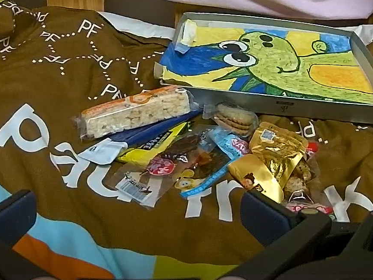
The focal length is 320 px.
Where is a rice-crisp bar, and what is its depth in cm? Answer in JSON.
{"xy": [136, 111], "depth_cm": 36.6}
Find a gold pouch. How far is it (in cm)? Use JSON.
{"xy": [277, 148], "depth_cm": 32.8}
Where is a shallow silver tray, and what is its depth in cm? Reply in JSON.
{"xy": [287, 104], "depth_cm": 38.8}
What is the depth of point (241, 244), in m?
0.23
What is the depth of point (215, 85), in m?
0.47
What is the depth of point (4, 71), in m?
0.39
